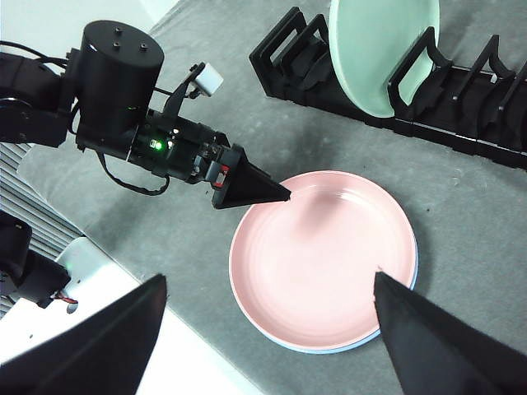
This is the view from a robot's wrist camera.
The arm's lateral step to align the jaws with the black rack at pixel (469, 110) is 9.0 inches right.
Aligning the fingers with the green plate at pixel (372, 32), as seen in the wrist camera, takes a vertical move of 3.7 inches up.
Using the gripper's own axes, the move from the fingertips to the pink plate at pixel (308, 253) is 1.7 inches right, 5.7 inches down and 10.8 inches forward.
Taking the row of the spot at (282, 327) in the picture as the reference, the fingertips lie above it.
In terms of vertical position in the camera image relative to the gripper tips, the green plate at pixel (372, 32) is further up.
